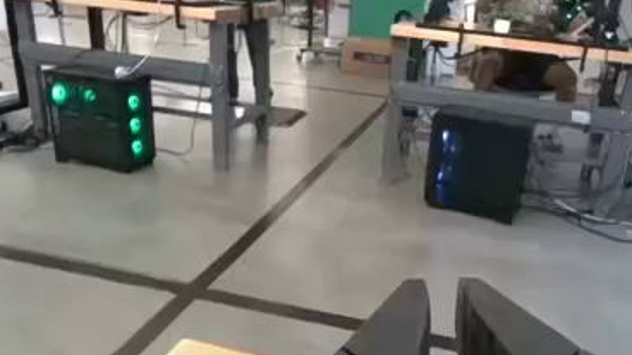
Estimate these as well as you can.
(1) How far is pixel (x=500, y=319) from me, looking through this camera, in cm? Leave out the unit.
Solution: 8.2
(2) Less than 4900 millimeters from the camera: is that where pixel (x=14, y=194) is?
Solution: Yes
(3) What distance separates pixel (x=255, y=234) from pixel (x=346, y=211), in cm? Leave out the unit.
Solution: 36.6
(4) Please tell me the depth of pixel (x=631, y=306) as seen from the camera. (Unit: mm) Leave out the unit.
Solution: 1525
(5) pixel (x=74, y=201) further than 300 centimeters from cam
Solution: No
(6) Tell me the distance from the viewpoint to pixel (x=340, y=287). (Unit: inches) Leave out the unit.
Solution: 63.8
